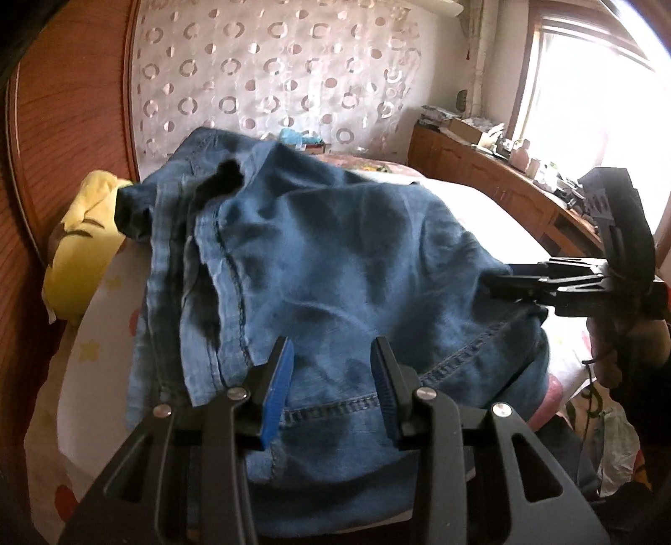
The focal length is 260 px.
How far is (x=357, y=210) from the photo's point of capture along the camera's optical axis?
20.8cm

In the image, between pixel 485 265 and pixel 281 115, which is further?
pixel 281 115

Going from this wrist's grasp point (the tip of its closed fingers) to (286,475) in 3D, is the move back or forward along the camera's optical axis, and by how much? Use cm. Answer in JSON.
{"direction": "back", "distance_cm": 3.9}

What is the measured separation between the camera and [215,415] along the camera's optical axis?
0.063 meters

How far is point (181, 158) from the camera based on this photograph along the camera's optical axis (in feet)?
0.965

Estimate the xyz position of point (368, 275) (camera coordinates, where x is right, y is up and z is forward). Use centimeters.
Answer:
(2.6, 0.2, 18.6)

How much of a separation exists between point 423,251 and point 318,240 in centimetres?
8.9

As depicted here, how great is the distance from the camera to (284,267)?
0.552 feet

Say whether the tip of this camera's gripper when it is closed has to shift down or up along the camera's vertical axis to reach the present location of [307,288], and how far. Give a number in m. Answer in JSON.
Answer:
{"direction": "up", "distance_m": 0.028}

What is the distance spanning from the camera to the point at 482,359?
0.142m

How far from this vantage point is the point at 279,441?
104 mm

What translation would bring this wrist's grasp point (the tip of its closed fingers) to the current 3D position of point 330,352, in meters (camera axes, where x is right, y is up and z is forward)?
(-0.001, -0.007, 0.013)

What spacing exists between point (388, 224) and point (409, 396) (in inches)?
6.12

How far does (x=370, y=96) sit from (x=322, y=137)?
0.531 meters

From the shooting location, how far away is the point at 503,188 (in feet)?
4.156

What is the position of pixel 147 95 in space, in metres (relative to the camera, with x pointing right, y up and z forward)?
(-1.380, 1.361, 1.168)

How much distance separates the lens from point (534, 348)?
0.464ft

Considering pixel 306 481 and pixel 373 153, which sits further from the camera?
pixel 373 153

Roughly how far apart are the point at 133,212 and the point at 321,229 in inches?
7.14

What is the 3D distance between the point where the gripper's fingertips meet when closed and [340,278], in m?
0.059

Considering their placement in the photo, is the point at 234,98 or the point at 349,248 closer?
the point at 349,248

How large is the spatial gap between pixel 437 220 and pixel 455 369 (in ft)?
0.482

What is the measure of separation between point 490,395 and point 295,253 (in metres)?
0.161

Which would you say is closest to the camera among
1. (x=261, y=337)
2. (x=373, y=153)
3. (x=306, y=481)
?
(x=306, y=481)

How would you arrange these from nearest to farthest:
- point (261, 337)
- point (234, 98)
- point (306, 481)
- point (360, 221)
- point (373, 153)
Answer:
point (306, 481)
point (261, 337)
point (360, 221)
point (234, 98)
point (373, 153)

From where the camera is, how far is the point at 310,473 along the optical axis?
0.094 m

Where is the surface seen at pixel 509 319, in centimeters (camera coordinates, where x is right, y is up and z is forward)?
(13.3, -3.1, 16.1)
